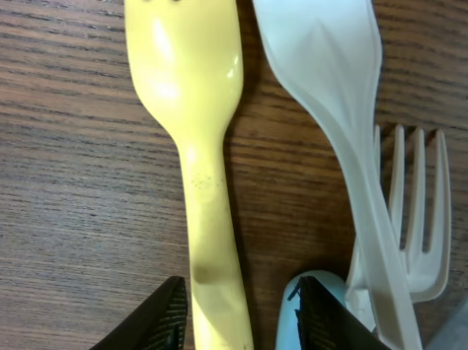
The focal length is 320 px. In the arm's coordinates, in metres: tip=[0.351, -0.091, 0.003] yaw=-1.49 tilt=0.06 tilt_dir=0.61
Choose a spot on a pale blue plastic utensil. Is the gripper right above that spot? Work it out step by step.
Pale blue plastic utensil: at (290, 331)
Going straight down, the gripper lands at: (242, 277)
Gap right in the picture ≈ 0.016 m
Gap up in the picture ≈ -0.024 m
Picture right, in the arm's axes = (cos(yaw), sin(yaw)) = (cos(-1.49), sin(-1.49)) = (0.081, -0.997)
Picture up, in the arm's axes = (-sin(yaw), cos(yaw)) = (0.997, 0.081)
Move = gap right · picture right + gap up · picture up = 0.016 · (0.081, -0.997) + (-0.024) · (0.997, 0.081) = (-0.023, -0.018) m
Target = tip + move = (0.351, -0.091) + (-0.023, -0.018) = (0.328, -0.109) m
Length of the move = √((-0.023)² + (-0.018)²) = 0.029 m
Lined up (within 0.02 m)? 0.029 ≥ 0.02, so no
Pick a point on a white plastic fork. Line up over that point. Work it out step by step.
White plastic fork: at (344, 117)
Going straight down, the gripper lands at: (242, 277)
Gap right in the picture ≈ 0.025 m
Gap up in the picture ≈ 0.051 m
Picture right, in the arm's axes = (cos(yaw), sin(yaw)) = (cos(-1.49), sin(-1.49)) = (0.081, -0.997)
Picture up, in the arm's axes = (-sin(yaw), cos(yaw)) = (0.997, 0.081)
Move = gap right · picture right + gap up · picture up = 0.025 · (0.081, -0.997) + 0.051 · (0.997, 0.081) = (0.053, -0.021) m
Target = tip + move = (0.351, -0.091) + (0.053, -0.021) = (0.404, -0.112) m
Length of the move = √(0.053² + (-0.021)²) = 0.057 m
Lined up before the move (within 0.02 m)? 0.057 ≥ 0.02, so no
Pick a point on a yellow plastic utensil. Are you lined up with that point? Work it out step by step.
Yellow plastic utensil: at (208, 169)
Going straight down, the gripper lands at: (242, 277)
Gap right in the picture ≈ -0.010 m
Gap up in the picture ≈ 0.036 m
Picture right, in the arm's axes = (cos(yaw), sin(yaw)) = (cos(-1.49), sin(-1.49)) = (0.081, -0.997)
Picture up, in the arm's axes = (-sin(yaw), cos(yaw)) = (0.997, 0.081)
Move = gap right · picture right + gap up · picture up = -0.010 · (0.081, -0.997) + 0.036 · (0.997, 0.081) = (0.035, 0.013) m
Target = tip + move = (0.351, -0.091) + (0.035, 0.013) = (0.386, -0.078) m
Length of the move = √(0.035² + 0.013²) = 0.037 m
Lined up (within 0.02 m)? 0.037 ≥ 0.02, so no
